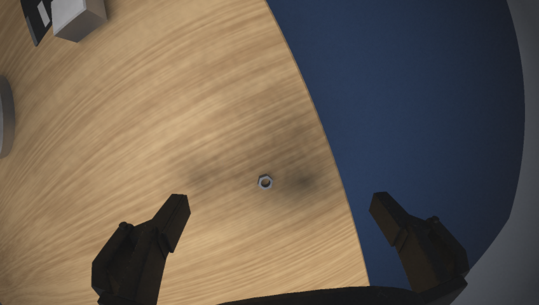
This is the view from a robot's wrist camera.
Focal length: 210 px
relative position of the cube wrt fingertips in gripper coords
5.1 inches left, 4.8 inches up, 0.3 inches forward
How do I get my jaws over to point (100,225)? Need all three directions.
6.2 inches left, 1.6 inches down, 0.4 inches forward
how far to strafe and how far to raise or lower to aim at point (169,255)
3.7 inches left, 2.8 inches down
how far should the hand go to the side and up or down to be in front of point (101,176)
5.5 inches left, 0.2 inches up
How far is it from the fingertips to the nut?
1.5 inches
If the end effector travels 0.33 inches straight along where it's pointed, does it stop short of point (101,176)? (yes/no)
yes
